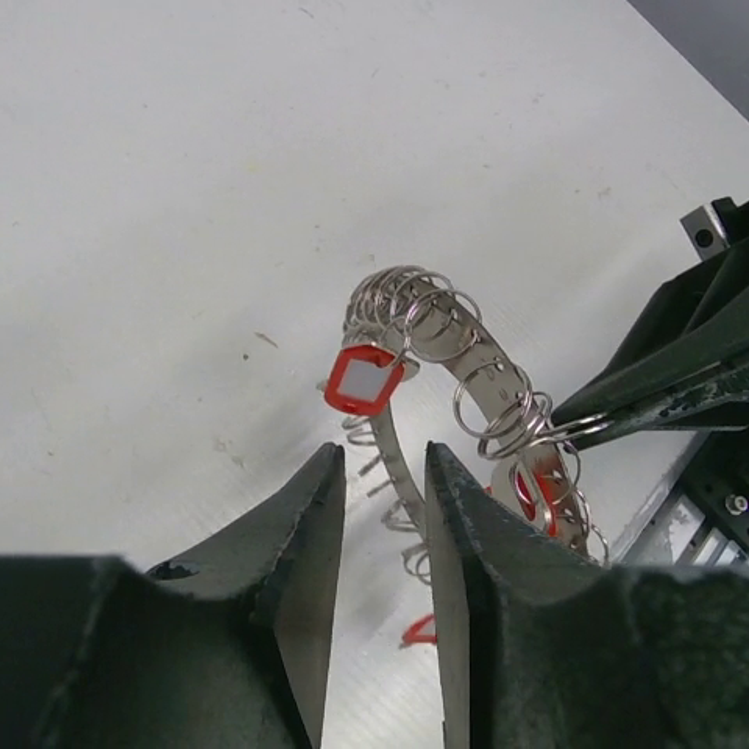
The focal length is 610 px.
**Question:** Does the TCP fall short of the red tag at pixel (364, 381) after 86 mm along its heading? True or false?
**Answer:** False.

